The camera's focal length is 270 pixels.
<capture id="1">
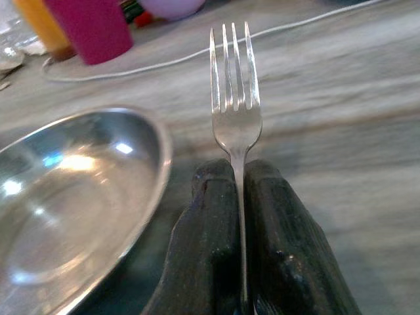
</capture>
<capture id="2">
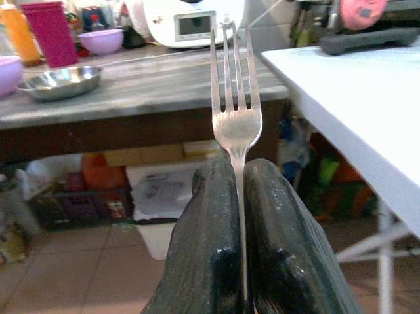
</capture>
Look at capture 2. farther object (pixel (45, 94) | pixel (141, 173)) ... Pixel (141, 173).
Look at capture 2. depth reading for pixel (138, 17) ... 94.2 cm.
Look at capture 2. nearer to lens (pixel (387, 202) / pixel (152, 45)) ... Pixel (387, 202).
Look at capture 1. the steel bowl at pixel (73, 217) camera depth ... 15.7 cm.
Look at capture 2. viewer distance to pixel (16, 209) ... 108.7 cm.
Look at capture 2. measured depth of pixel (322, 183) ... 95.8 cm.
